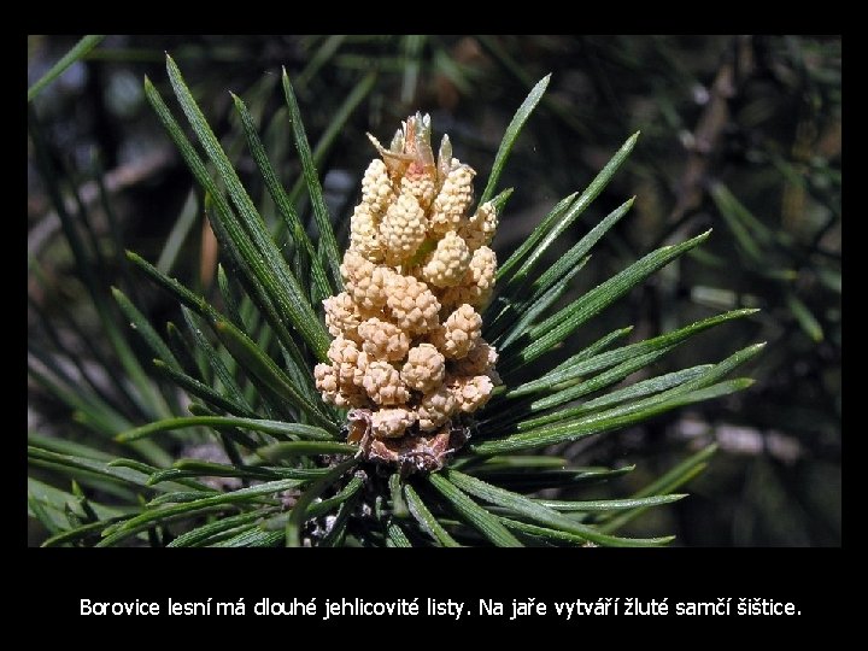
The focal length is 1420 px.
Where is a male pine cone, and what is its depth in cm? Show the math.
Position in the image: (412, 304)
Edges: (400, 463), (424, 116)
Size in pixels = √((424 - 400)² + (463 - 116)²) = 348 px
True size ≈ 3.4 cm
Distance from the camera = focal length · true size / size in pixels = 1420 · 3.4 / 348 = 13.9 cm
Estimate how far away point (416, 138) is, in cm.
13.7
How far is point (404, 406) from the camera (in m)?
0.141
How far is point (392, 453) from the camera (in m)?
0.141
